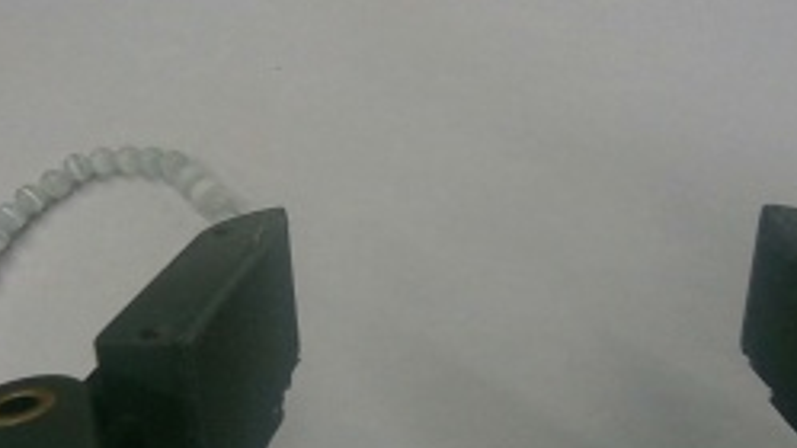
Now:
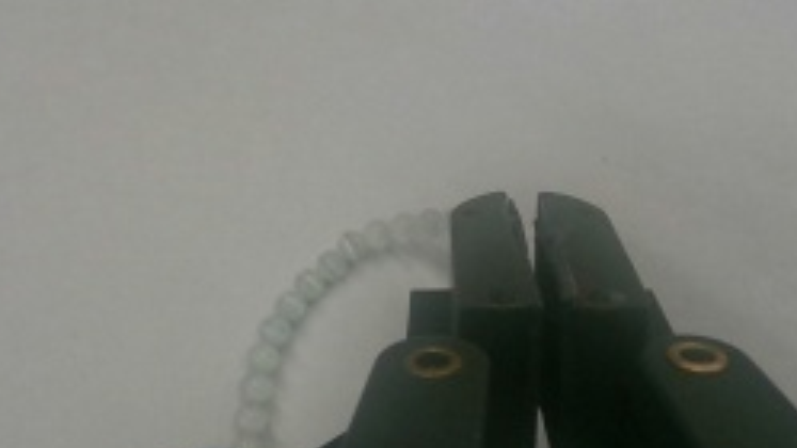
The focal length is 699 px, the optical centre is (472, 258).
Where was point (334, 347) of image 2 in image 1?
[56, 253]
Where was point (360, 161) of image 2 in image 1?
[91, 101]
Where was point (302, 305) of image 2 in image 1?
[22, 218]
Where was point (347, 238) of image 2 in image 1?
[72, 159]
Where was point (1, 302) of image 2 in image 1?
out of view
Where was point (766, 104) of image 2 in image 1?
[451, 18]
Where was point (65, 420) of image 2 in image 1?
out of view
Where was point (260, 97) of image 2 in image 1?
[4, 57]
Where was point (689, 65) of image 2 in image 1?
out of view
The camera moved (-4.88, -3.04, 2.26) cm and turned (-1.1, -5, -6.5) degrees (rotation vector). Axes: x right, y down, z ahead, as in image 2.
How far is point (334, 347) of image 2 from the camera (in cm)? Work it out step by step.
In image 1: (56, 253)
Lens distortion: small
Corrected for the turn = (56, 253) rotated by (1.1, 5, 6.5) degrees = (138, 199)
Disparity in x = 138 - 334 = -196 px
Pixels from centre = 138 - 472 = -334 px
Depth = (focal length × move right - pixels from centre × move ahead) / disparity = (699 × (-4.88) - (-334) × 2.26) / (-196) = (-3411.12 - (-754.84)) / (-196) = -2656.28 / (-196) = 13.6 cm
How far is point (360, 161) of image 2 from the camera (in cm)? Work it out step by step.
In image 1: (91, 101)
Lens distortion: small
Corrected for the turn = (91, 101) rotated by (1.1, 5, 6.5) degrees = (185, 56)
Disparity in x = 185 - 360 = -175 px
Pixels from centre = 185 - 472 = -287 px
Depth = (focal length × move right - pixels from centre × move ahead) / disparity = (699 × (-4.88) - (-287) × 2.26) / (-175) = (-3411.12 - (-648.62)) / (-175) = -2762.5 / (-175) = 15.8 cm
